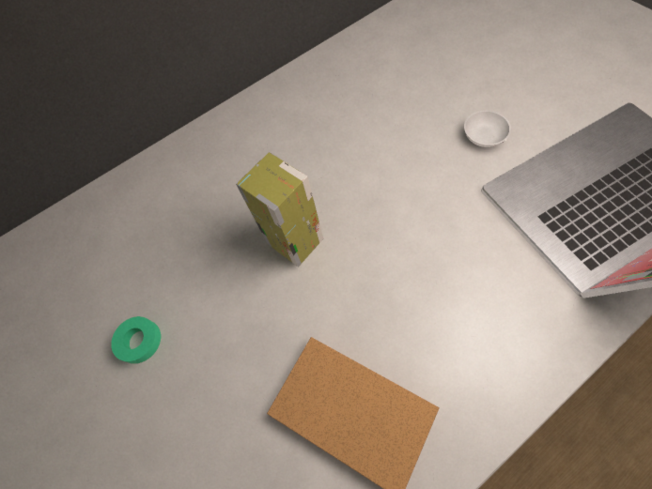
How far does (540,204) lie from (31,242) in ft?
2.909

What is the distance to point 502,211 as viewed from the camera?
0.674 metres

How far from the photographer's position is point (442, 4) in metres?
0.929

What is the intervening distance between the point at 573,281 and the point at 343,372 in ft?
1.188

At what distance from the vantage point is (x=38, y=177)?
0.738 metres

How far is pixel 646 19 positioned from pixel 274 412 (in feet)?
3.428

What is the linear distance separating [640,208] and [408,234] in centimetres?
36.3

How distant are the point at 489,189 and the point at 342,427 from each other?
0.441 m

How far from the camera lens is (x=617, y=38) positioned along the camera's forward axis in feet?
2.708

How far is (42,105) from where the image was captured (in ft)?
2.159

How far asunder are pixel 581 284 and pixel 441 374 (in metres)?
0.246

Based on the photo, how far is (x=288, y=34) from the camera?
0.846m

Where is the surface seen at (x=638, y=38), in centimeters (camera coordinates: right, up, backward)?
(63.1, 41.7, -81.9)

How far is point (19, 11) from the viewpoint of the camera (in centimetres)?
55.6

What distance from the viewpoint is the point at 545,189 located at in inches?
26.73

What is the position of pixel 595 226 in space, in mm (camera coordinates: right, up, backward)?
(419, 28, -639)

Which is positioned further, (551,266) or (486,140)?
(486,140)

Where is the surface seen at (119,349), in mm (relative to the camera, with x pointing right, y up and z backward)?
(-308, -157, -632)

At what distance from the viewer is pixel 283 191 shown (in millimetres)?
530
